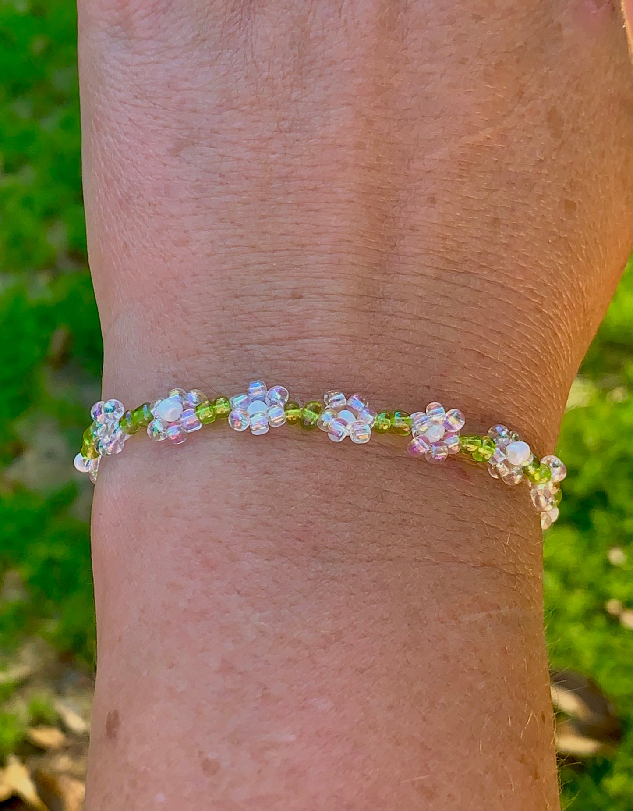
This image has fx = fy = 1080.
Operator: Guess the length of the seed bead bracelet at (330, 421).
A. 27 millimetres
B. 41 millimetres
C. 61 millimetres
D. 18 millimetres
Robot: C
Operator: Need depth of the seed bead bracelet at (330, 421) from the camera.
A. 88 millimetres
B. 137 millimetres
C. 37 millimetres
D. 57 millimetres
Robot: B
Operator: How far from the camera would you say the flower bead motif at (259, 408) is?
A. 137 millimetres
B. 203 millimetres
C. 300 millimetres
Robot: A
